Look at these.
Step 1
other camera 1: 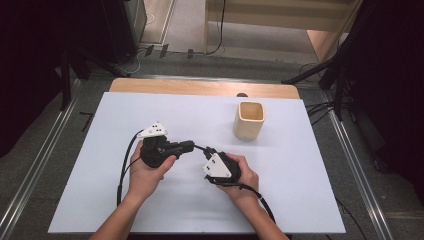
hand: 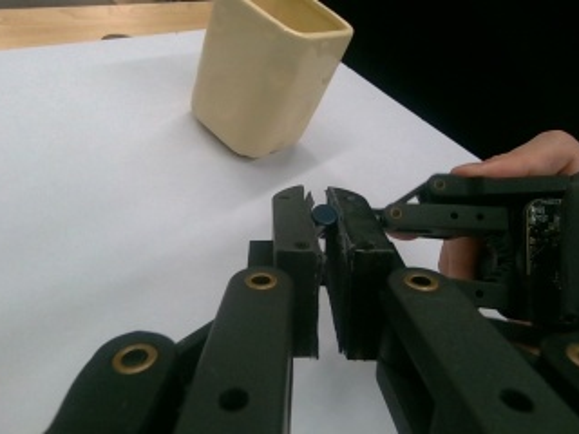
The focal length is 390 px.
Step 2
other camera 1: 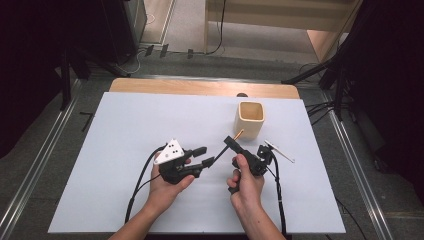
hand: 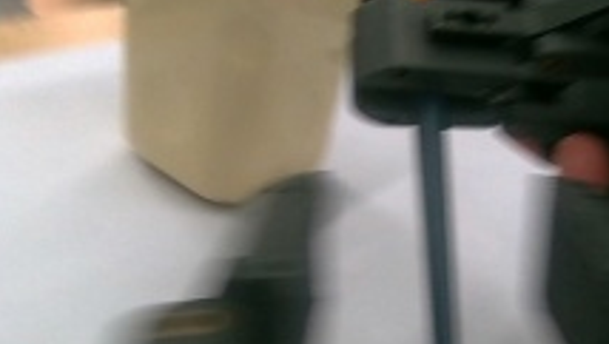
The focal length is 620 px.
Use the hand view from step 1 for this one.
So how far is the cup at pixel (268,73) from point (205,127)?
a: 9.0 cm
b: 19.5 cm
a
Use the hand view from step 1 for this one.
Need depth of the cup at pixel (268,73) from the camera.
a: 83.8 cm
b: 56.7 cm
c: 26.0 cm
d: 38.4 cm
c
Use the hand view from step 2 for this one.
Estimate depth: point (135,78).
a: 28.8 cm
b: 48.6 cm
a
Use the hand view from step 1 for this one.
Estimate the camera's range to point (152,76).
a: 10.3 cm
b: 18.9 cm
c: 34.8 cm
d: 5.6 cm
c
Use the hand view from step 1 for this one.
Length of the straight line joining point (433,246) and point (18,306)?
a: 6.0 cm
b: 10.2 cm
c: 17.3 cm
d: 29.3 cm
d
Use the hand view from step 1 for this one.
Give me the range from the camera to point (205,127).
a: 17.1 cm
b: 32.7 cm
b
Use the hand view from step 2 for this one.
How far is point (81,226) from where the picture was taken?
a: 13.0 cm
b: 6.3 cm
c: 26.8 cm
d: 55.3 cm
c
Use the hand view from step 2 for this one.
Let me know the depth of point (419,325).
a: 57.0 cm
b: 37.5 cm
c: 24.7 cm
c
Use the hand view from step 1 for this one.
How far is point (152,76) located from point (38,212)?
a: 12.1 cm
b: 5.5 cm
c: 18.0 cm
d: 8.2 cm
c
